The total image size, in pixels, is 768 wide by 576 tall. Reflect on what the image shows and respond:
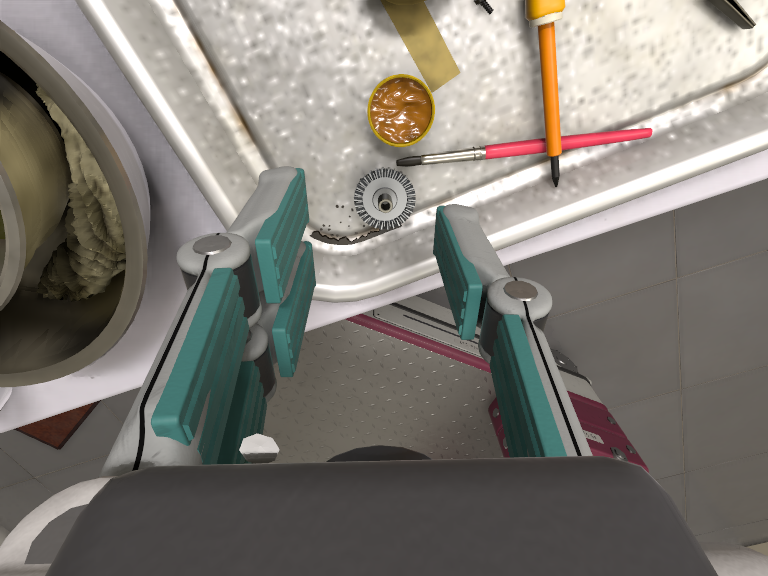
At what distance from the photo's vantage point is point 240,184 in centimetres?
20.5

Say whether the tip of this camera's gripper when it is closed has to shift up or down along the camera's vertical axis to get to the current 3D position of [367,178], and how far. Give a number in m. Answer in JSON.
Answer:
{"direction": "up", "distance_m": 0.041}

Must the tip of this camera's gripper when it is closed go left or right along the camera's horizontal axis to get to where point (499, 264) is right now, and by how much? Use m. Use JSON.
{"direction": "right", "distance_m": 0.034}

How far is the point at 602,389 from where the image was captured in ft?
4.188

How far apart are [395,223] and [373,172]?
0.027 metres

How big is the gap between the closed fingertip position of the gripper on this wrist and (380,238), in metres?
0.100

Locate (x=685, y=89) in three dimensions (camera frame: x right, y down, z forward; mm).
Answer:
(142, -93, 201)

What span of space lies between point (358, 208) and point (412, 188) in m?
0.028

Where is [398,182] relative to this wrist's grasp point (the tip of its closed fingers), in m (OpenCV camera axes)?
(0.010, -0.040, 0.068)

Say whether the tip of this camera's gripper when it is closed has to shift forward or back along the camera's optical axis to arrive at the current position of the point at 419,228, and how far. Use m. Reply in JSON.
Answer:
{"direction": "forward", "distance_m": 0.094}

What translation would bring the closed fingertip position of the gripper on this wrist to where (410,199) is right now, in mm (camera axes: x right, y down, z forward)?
(16, -32, 71)

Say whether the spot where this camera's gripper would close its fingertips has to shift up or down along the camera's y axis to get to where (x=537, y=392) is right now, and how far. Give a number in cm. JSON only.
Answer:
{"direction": "down", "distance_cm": 2.8}

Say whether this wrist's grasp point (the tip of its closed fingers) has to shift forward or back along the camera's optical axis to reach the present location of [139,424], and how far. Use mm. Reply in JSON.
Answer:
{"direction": "back", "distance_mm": 76}

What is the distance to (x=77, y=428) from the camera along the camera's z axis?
1.277m

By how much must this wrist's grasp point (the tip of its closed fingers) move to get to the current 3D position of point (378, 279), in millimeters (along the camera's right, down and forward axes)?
(0, 5, 90)

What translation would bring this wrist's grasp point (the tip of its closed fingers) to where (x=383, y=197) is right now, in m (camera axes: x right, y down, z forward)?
(0.003, -0.032, 0.063)

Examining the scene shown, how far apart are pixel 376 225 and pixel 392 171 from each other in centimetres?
2.7

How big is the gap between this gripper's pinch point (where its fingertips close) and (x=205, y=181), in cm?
10.7

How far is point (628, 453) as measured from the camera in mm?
864

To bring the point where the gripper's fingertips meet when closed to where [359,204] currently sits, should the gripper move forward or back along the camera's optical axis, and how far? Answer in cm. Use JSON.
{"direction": "forward", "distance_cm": 7.1}
